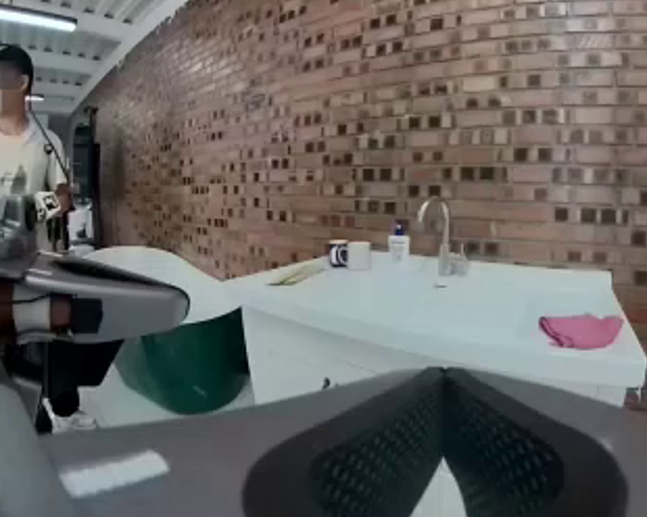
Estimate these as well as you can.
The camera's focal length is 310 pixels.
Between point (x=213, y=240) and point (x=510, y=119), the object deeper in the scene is point (x=213, y=240).
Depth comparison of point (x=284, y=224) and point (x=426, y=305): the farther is point (x=284, y=224).
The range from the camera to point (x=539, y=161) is 75.1 centimetres.
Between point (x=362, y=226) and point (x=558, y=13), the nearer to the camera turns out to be point (x=558, y=13).
